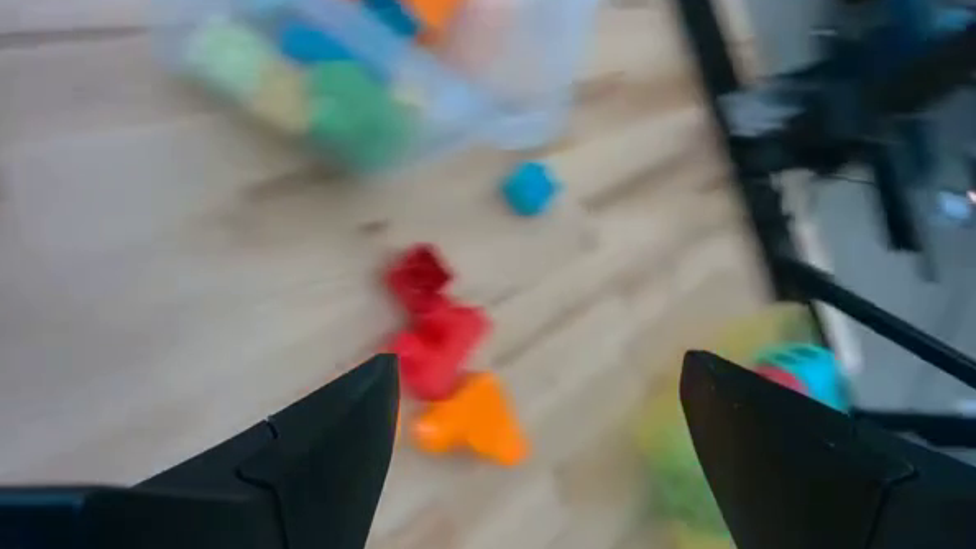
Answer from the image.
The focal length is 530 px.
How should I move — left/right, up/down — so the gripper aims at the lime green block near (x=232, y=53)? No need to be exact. left: 16cm, up: 7cm
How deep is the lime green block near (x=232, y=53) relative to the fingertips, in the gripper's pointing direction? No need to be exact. 23cm
